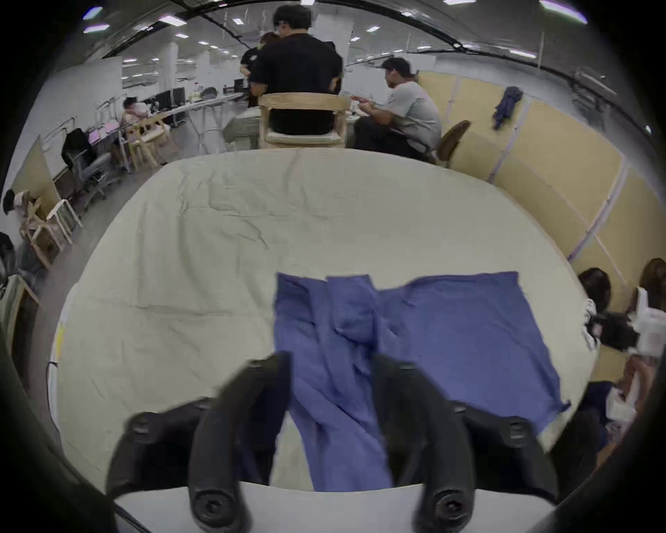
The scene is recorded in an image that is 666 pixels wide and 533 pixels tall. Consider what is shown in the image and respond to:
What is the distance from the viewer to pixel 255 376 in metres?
0.07

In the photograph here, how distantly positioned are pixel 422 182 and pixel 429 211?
21.1cm

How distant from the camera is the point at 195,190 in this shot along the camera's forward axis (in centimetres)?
44.1

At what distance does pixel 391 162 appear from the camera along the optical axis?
0.72 metres

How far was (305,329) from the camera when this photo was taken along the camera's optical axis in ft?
0.82

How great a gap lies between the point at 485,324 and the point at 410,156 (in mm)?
1241

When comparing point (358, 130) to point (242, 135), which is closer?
point (358, 130)

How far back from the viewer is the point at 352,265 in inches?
13.34

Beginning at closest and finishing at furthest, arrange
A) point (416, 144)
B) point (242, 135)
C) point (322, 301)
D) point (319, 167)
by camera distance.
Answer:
point (322, 301) → point (319, 167) → point (416, 144) → point (242, 135)

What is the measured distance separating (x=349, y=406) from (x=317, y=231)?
0.31m

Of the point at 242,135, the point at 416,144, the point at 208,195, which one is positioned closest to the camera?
the point at 208,195

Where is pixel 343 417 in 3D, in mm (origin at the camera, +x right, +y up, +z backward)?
(12, -171, -182)

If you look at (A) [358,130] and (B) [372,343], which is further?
(A) [358,130]

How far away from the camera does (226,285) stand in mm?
282

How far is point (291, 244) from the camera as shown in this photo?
0.35 meters

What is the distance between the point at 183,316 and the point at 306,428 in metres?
0.23

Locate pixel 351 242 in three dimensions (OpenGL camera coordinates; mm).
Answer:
(35, 49, -377)

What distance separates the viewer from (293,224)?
0.39 meters

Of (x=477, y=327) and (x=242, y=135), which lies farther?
(x=242, y=135)

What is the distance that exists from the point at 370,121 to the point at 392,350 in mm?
1407

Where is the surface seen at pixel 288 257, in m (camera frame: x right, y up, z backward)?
(-0.078, 0.018, -0.334)

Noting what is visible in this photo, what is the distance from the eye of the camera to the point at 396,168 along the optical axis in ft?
2.24

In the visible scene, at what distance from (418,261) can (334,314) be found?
0.708 feet
